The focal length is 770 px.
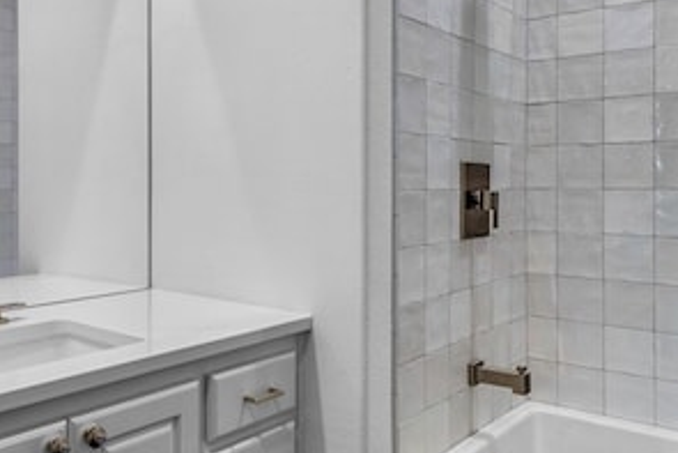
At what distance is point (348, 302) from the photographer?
5.43 ft

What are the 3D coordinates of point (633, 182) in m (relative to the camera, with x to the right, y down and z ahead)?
(0.80, -0.13, 2.15)

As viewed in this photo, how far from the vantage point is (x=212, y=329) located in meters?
1.56

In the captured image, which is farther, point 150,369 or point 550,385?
point 550,385

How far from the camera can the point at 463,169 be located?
195cm

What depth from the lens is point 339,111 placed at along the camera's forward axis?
5.33 ft

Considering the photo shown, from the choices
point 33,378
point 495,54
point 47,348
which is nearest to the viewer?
point 33,378

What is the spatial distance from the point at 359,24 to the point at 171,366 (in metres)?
0.78

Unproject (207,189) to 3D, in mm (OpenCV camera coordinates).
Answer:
(-325, -93, 1880)

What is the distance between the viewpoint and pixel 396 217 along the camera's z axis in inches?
66.8

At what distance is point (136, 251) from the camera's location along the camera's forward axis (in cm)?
201

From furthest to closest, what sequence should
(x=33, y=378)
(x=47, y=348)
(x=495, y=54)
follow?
1. (x=495, y=54)
2. (x=47, y=348)
3. (x=33, y=378)

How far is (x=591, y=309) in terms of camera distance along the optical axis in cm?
226

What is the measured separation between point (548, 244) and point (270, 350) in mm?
1031

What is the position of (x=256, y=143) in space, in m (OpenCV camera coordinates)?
(-0.19, -0.19, 1.77)

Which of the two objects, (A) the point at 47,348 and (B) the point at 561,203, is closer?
(A) the point at 47,348

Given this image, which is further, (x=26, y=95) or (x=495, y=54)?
(x=495, y=54)

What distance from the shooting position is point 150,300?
1894mm

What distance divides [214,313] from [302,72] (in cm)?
57

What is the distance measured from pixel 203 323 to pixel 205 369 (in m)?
0.16

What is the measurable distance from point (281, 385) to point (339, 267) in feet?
0.90

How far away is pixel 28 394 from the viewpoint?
1149mm

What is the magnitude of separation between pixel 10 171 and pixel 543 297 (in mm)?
1521
